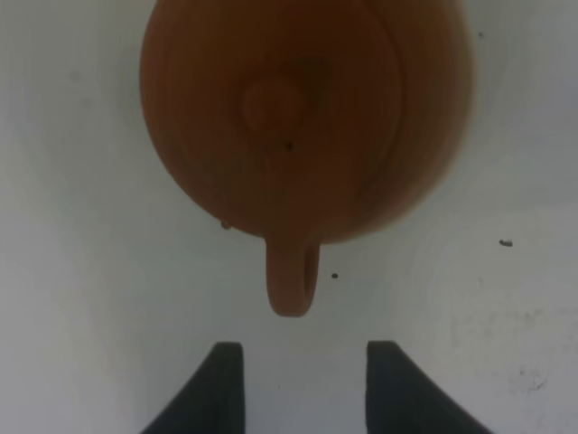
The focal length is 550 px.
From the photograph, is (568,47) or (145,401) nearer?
(568,47)

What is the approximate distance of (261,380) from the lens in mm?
268

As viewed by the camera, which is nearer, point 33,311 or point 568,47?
point 568,47

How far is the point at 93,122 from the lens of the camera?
243mm

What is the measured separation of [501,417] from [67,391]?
220 millimetres

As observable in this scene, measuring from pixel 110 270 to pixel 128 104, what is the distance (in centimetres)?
8.2

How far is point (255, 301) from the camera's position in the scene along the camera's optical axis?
0.26 m

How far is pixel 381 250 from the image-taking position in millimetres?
235

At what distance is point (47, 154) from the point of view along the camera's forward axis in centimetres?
25.2

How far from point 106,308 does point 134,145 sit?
0.09m

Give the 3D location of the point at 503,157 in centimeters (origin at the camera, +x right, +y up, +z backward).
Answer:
(8.3, 2.2, -21.1)

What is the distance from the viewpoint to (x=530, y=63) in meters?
0.19

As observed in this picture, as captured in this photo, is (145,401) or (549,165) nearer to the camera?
(549,165)

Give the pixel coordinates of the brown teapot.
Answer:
(298,117)

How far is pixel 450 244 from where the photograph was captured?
22.7cm

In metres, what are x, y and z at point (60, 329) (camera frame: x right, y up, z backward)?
(-0.117, -0.059, -0.287)

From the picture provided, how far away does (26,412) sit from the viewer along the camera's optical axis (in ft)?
1.02

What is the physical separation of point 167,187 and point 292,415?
12.6cm
